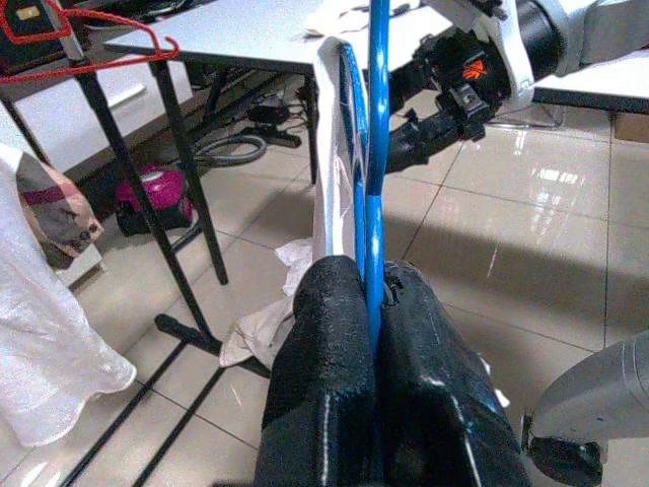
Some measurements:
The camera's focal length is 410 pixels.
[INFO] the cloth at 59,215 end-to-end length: 0.124 meters
